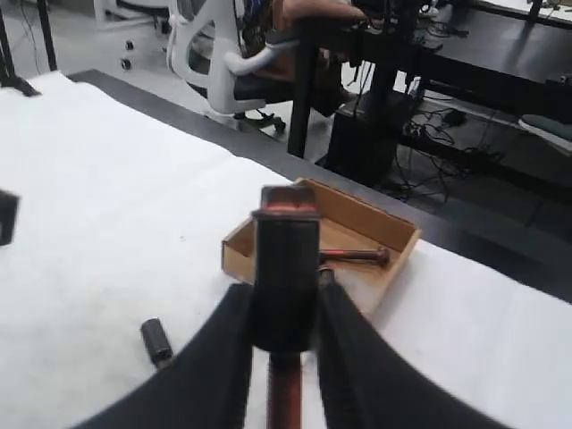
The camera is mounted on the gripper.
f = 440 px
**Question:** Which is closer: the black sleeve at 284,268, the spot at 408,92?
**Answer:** the black sleeve at 284,268

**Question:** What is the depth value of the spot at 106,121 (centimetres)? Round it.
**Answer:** 68 centimetres

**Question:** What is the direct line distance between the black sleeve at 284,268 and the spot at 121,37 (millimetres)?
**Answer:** 3585 millimetres

